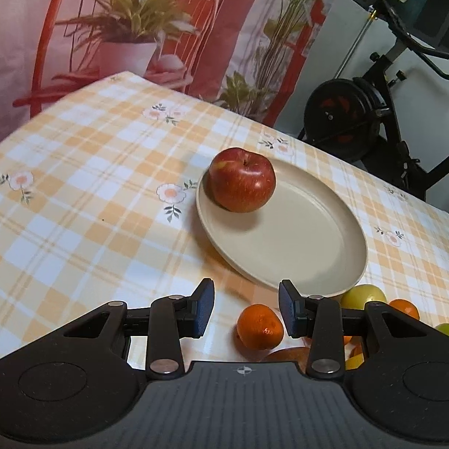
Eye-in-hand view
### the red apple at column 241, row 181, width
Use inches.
2.5 inches.

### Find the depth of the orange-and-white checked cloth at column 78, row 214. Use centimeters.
21.7 centimeters.

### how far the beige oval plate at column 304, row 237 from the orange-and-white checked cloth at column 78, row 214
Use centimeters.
23.1 centimeters.

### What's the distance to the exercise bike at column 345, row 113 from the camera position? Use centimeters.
127.5 centimeters.

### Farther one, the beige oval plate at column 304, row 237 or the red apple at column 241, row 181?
The beige oval plate.

